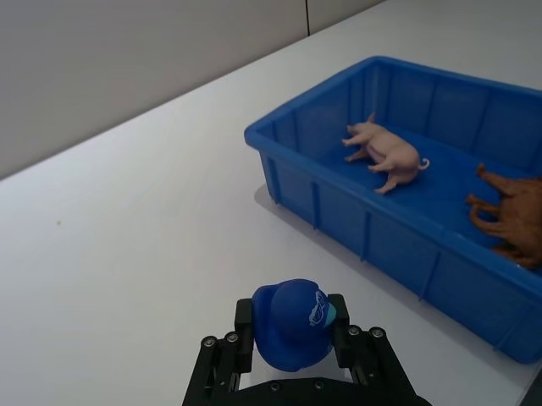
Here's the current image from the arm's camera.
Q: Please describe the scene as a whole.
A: A blue plastic bin stands on a plain white surface, with a pink toy pig and a brown animal figure lying on their sides inside it. In the foreground, a black two-fingered gripper holds a rounded, dark blue object with a light marking. A pale wall or panel is visible in the background.
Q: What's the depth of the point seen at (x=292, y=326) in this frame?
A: 5.9 in.
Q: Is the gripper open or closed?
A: Closed around an object
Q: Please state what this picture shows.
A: The picture shows a black gripper with a blue object between its fingers above a white surface, beside a blue plastic bin containing toy animals.
